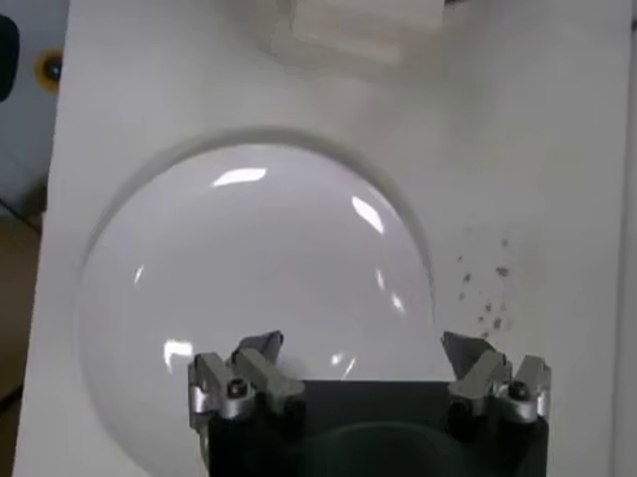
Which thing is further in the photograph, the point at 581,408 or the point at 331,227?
the point at 581,408

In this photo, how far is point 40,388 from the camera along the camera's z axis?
1.248ft

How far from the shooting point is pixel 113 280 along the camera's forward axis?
1.223 feet

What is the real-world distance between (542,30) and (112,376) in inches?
21.84

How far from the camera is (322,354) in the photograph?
0.410 meters

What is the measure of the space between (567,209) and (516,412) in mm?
387

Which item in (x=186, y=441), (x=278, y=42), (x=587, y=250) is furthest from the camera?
(x=587, y=250)

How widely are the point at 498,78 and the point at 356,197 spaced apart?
0.699 feet

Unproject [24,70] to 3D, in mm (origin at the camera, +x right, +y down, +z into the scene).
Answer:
(-566, -324, 861)

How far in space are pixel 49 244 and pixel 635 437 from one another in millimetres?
613

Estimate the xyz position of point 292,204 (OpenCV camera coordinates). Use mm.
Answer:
(-23, -32, 404)

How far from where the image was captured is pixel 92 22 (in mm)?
401

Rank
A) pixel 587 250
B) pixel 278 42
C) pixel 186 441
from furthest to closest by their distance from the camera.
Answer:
pixel 587 250
pixel 278 42
pixel 186 441

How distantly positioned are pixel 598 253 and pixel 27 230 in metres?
1.208

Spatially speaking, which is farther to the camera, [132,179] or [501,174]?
[501,174]

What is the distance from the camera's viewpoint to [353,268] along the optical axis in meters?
0.414

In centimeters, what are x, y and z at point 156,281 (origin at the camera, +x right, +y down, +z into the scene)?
(-14.2, 3.8, 38.7)

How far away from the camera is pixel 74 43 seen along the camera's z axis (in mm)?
398

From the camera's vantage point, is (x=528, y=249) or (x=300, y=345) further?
(x=528, y=249)

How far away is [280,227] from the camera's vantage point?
40.5cm

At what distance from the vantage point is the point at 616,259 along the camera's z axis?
1.512 feet

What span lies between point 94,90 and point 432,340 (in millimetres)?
393

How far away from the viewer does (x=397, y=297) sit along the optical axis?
417 millimetres
